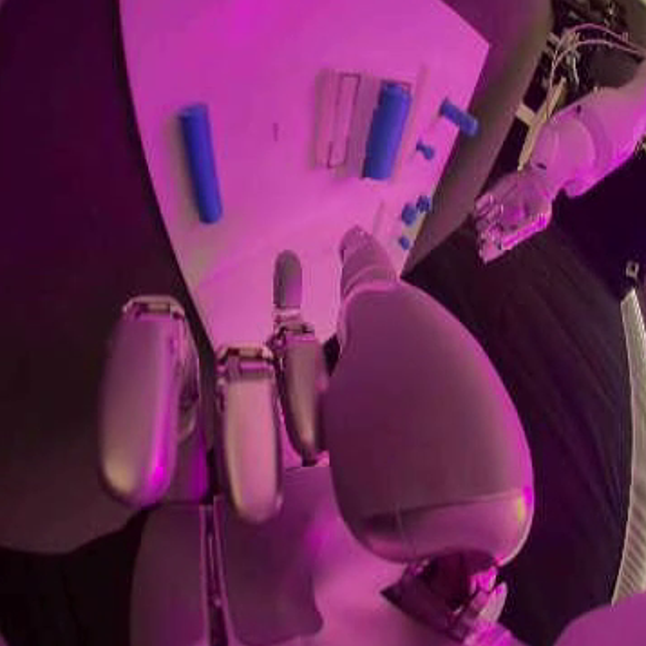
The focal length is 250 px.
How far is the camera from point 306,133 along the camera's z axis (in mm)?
146

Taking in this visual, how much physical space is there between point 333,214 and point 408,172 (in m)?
0.117

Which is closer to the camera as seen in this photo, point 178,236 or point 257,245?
point 178,236

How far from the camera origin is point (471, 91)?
0.791 ft

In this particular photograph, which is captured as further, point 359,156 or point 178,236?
point 359,156

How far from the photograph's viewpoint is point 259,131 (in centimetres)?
12.4

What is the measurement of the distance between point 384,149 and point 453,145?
242 mm

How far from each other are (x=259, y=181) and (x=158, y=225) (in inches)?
2.63

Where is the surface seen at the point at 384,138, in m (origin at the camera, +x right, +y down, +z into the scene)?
(0.045, -0.111, 0.158)

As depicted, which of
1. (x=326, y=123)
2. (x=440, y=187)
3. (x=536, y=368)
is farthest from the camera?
(x=536, y=368)

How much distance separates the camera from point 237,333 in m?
0.224

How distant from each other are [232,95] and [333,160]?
3.33 inches

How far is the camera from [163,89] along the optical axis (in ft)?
0.248

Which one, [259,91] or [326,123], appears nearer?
[259,91]

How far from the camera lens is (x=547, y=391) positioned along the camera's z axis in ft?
2.859

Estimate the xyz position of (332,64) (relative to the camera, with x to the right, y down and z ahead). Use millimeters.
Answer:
(4, -132, 121)

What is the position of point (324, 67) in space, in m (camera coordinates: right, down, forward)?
(-0.001, -0.128, 0.121)

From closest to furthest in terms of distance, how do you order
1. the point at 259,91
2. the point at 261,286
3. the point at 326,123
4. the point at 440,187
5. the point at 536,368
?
the point at 259,91
the point at 326,123
the point at 261,286
the point at 440,187
the point at 536,368

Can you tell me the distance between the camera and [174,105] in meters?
0.084

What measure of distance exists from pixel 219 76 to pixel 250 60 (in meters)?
0.018

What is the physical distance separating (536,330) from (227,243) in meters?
1.445

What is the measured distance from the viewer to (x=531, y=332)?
963mm

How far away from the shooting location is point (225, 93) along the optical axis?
3.80 inches
